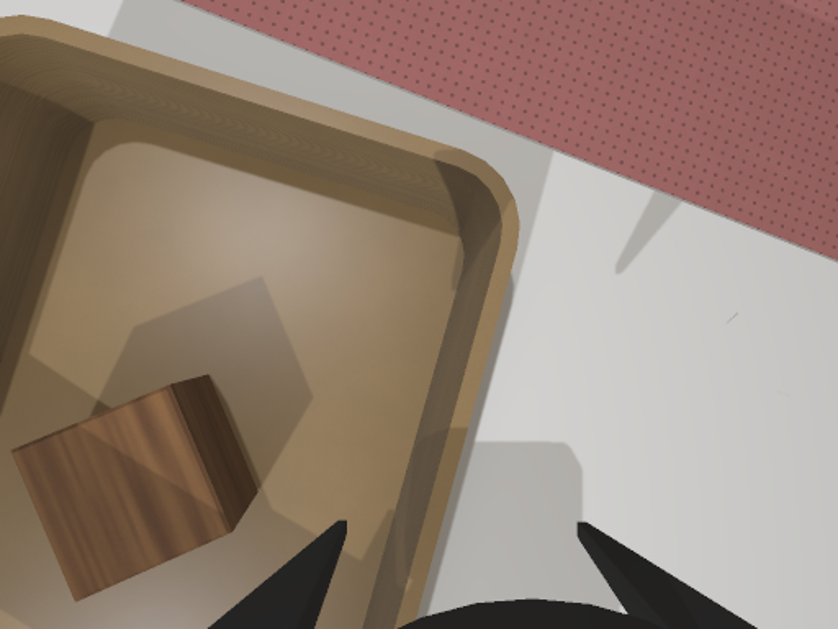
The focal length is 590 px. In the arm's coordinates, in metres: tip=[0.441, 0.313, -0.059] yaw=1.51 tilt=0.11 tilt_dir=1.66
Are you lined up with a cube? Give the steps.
Cube: pixel (138, 484)
Going straight down, the gripper lands at: (447, 500)
Gap right in the image ≈ -0.100 m
Gap up in the image ≈ 0.004 m
Image right, in the arm's axes = (cos(yaw), sin(yaw)) = (cos(1.51), sin(1.51)) = (0.061, 0.998)
Image up, in the arm's axes = (-sin(yaw), cos(yaw)) = (-0.998, 0.061)
Move = gap right × image right + gap up × image up = -0.100 × (0.061, 0.998) + 0.004 × (-0.998, 0.061) = (-0.010, -0.100) m
Goal = tip + move = (0.441, 0.313) + (-0.010, -0.100) = (0.431, 0.213) m
Length of the move = √((-0.010)² + (-0.100)²) = 0.100 m
Lined up (within 0.02 m)? 0.100 ≥ 0.02, so no
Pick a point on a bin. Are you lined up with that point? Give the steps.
Bin: pixel (249, 290)
Going straight down, the gripper lands at: (447, 500)
Gap right in the image ≈ -0.075 m
Gap up in the image ≈ 0.072 m
Image right, in the arm's axes = (cos(yaw), sin(yaw)) = (cos(1.51), sin(1.51)) = (0.061, 0.998)
Image up, in the arm's axes = (-sin(yaw), cos(yaw)) = (-0.998, 0.061)
Move = gap right × image right + gap up × image up = -0.075 × (0.061, 0.998) + 0.072 × (-0.998, 0.061) = (-0.076, -0.070) m
Goal = tip + move = (0.441, 0.313) + (-0.076, -0.070) = (0.365, 0.243) m
Length of the move = √((-0.076)² + (-0.070)²) = 0.103 m
Lined up (within 0.02 m)? 0.103 ≥ 0.02, so no
